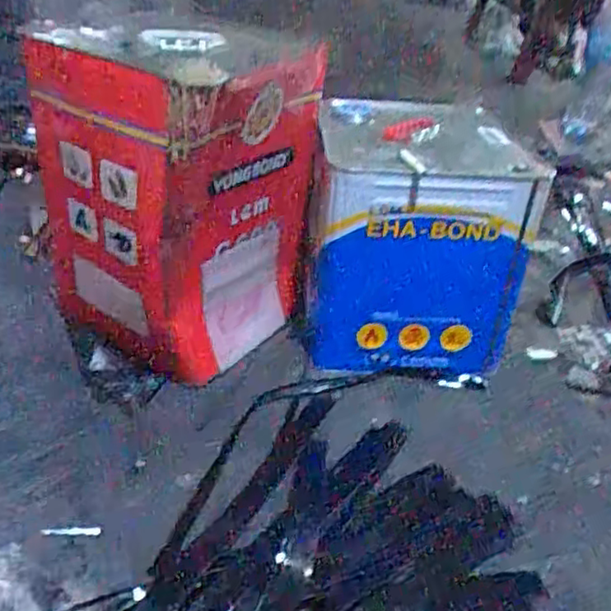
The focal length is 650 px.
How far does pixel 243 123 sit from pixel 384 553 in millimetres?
423

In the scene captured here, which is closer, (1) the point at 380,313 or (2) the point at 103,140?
(2) the point at 103,140

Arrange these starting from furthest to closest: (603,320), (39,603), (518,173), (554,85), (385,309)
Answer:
(554,85)
(603,320)
(385,309)
(518,173)
(39,603)

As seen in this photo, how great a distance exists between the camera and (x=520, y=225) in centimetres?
67.0

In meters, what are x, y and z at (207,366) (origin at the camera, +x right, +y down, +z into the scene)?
(-0.108, 0.068, 0.723)

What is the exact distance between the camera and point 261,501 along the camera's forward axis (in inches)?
24.85

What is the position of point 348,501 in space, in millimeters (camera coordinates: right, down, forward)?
(41, 185, 618)

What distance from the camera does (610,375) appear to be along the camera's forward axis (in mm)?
817

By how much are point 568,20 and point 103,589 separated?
1602mm

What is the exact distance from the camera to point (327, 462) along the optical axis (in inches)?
26.11

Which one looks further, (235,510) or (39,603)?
(235,510)

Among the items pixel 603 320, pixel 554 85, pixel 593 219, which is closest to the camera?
pixel 603 320

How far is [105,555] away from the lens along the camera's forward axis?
571 millimetres

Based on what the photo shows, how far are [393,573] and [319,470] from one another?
0.131 meters

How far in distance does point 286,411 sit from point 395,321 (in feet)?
0.522

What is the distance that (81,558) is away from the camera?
22.09 inches

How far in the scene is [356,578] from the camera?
21.62 inches

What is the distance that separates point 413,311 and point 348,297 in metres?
0.076

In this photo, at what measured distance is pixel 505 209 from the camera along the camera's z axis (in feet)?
2.168

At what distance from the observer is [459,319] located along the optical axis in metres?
0.734

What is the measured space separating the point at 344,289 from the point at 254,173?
0.570ft

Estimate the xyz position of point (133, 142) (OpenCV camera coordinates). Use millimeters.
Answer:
(-155, -147, 589)
